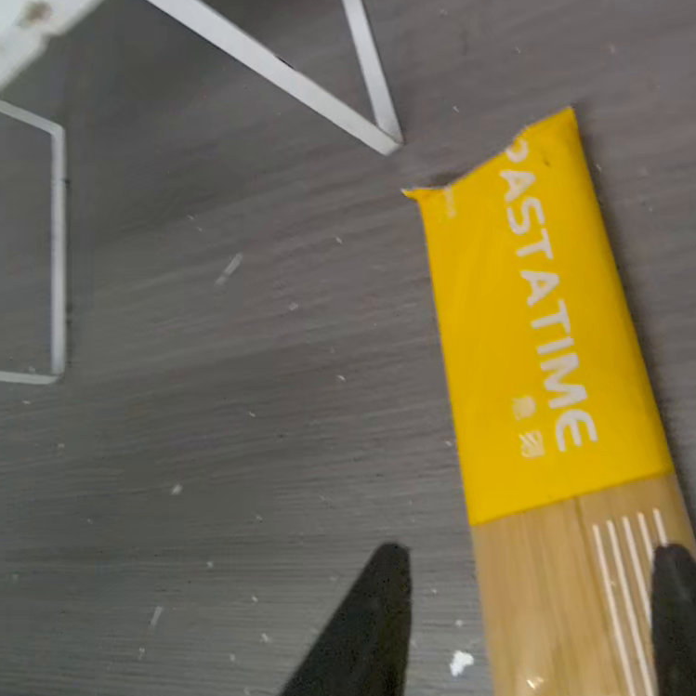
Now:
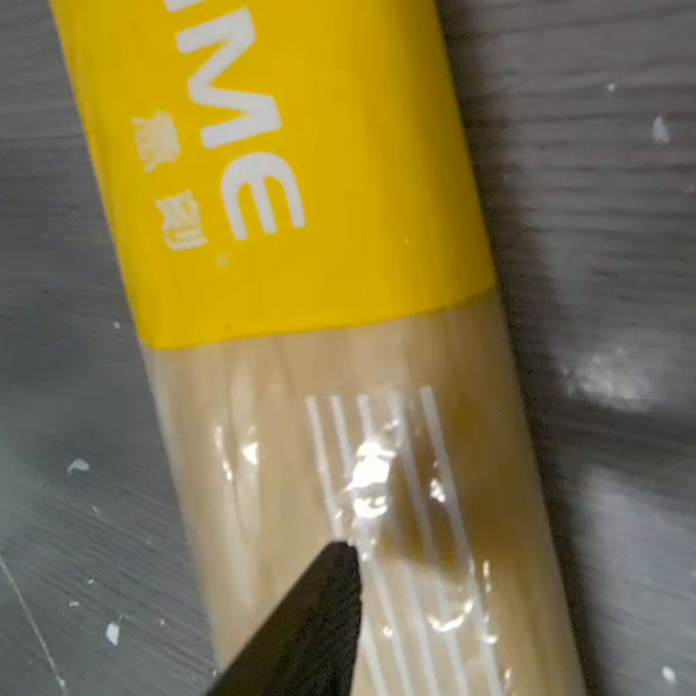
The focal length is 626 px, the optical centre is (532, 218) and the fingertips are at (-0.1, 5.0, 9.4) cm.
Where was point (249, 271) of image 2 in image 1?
[565, 465]
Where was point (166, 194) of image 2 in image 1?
[525, 431]
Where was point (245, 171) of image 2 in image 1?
[568, 418]
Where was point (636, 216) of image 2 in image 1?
out of view
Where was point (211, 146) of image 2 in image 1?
[552, 408]
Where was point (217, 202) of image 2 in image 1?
[552, 433]
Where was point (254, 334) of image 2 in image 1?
[564, 497]
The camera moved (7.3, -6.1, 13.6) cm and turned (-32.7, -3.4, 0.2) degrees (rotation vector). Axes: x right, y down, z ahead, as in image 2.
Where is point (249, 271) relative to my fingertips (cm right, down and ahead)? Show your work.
Same point in image 1: (565, 465)
Lens distortion: small
With the camera's turn undone = (565, 465) rotated by (32.7, 3.4, -0.2) degrees = (601, 94)
Shift in x = 601 − 249 = 352 px
Pixels from centre = 601 − 532 = 69 px
Depth = (focal length × move right − pixels from centre × move ahead) ÷ shift = (626 × 7.3 − 69 × 13.6) ÷ 352 = (4569.8 − 938.4) ÷ 352 = 3631.4 ÷ 352 = 10.3 cm
Right of the camera = (x − centre x) × depth ÷ focal length = (249 − 532) × 10.3 ÷ 626 = -4.7 cm
Down from the camera = (y − centre y) × depth ÷ focal length = (271 − 218) × 10.3 ÷ 626 = 0.9 cm
From the fingertips = (right, down, depth) − fingertips = (-4.7, 0.9, 10.3) − (-0.1, 5.0, 9.4) = (-4.6, -4.1, 0.9) cm
Between the fingers? no
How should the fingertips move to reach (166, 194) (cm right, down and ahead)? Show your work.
Same point in image 1: (525, 431)
Lens distortion: small
With the camera's turn undone = (525, 431) rotated by (32.7, 3.4, -0.2) degrees = (563, 63)
Shift in x = 563 − 166 = 397 px
Pixels from centre = 563 − 532 = 31 px
Depth = (focal length × move right − pixels from centre × move ahead) ÷ shift = (626 × 7.3 − 31 × 13.6) ÷ 397 = (4569.8 − 421.6) ÷ 397 = 4148.2 ÷ 397 = 10.4 cm
Right of the camera = (x − centre x) × depth ÷ focal length = (166 − 532) × 10.4 ÷ 626 = -6.1 cm
Down from the camera = (y − centre y) × depth ÷ focal length = (194 − 218) × 10.4 ÷ 626 = -0.4 cm
From the fingertips = (right, down, depth) − fingertips = (-6.1, -0.4, 10.4) − (-0.1, 5.0, 9.4) = (-6.0, -5.4, 1.0) cm
Between the fingers? no
